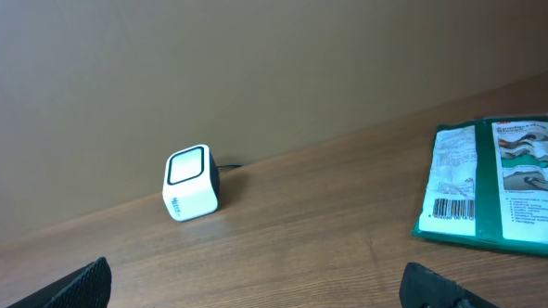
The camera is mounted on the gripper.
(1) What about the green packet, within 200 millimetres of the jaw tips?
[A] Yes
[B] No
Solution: B
